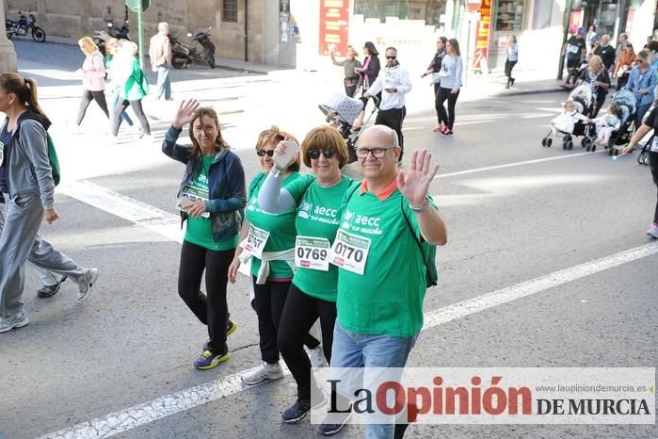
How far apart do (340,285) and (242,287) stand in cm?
308

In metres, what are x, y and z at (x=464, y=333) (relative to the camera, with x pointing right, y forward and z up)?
(1.08, 5.71, -0.91)

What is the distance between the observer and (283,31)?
95.0 feet

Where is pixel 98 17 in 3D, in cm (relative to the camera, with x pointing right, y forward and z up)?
(-1156, 3587, 1012)

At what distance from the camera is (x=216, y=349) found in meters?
5.01

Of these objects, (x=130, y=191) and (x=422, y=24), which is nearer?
(x=130, y=191)

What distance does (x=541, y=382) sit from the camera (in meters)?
5.00

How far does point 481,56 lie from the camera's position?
93.0ft

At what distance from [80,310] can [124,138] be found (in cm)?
765

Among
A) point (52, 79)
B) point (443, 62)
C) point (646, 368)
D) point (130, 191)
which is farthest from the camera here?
point (52, 79)

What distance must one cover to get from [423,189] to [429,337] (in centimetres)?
271

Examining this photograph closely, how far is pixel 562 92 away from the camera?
24659 millimetres

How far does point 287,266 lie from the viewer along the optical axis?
14.2 feet

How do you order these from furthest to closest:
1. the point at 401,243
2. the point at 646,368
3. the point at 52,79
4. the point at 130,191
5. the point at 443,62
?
the point at 52,79
the point at 443,62
the point at 130,191
the point at 646,368
the point at 401,243

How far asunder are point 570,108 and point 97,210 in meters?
9.39

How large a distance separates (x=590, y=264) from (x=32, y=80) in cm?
556

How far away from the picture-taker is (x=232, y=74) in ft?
85.2

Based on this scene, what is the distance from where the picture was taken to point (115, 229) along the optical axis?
8024 millimetres

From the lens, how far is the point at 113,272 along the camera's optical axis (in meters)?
6.81

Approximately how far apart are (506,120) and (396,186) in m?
14.8

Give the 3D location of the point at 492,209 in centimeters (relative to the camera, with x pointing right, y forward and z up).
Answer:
(214, 936, 13)

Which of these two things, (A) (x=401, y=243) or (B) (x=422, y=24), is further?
(B) (x=422, y=24)

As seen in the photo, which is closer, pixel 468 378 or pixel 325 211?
pixel 325 211
